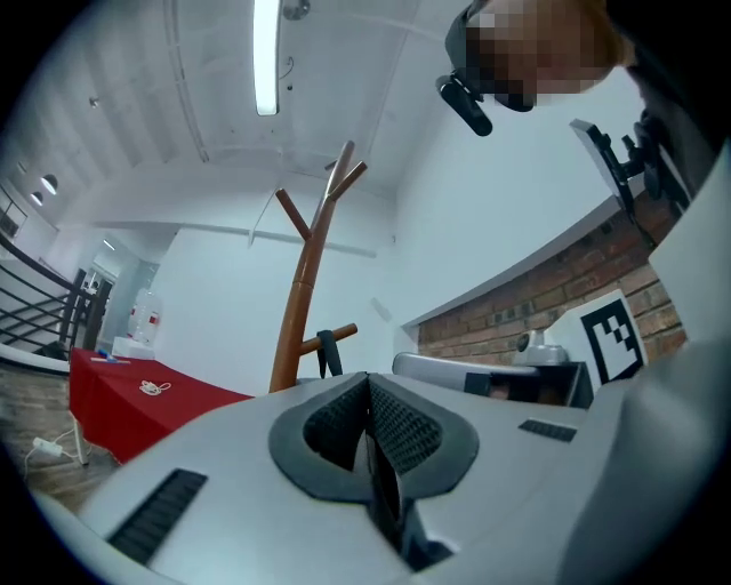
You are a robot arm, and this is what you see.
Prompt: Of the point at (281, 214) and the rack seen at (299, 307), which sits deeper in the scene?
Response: The point at (281, 214).

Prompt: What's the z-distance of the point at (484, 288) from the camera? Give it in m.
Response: 0.675 m.

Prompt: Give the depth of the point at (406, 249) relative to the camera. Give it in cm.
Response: 153.8 cm.

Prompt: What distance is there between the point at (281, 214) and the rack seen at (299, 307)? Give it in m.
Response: 1.884 m.

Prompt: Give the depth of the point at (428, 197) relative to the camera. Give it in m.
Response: 1.198 m.

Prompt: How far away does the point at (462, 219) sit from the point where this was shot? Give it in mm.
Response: 805 mm.

